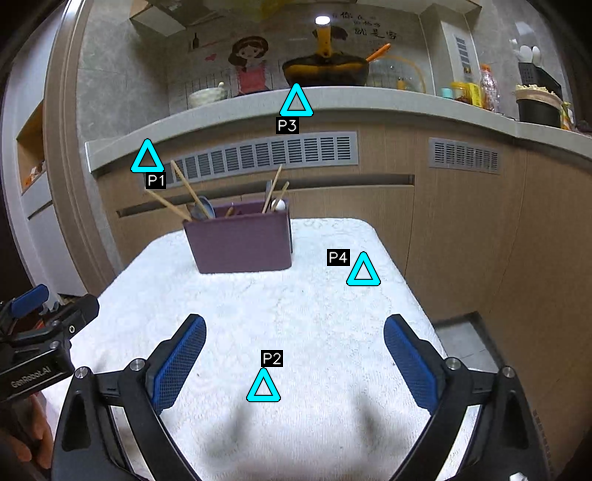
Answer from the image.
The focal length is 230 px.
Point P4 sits 14.6 inches from the camera.
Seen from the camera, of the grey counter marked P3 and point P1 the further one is point P1.
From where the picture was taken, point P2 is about 7.9 inches away.
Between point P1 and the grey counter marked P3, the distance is 16.4 inches.
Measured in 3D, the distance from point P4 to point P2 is 9.8 inches.
